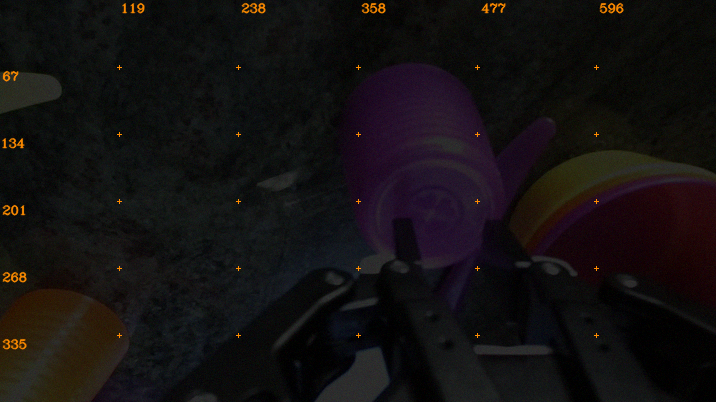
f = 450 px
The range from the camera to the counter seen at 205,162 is 24.9 centimeters.
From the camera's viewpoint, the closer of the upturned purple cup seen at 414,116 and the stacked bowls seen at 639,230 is the upturned purple cup.
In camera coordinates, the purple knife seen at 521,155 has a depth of 24.9 centimeters.
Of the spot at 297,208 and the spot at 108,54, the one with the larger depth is the spot at 297,208.
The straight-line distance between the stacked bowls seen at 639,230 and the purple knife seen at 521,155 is 8.1 centimeters.
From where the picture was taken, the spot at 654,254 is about 26.2 centimeters away.
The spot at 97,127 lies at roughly 23.9 centimeters from the camera.
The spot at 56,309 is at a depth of 28.0 centimeters.
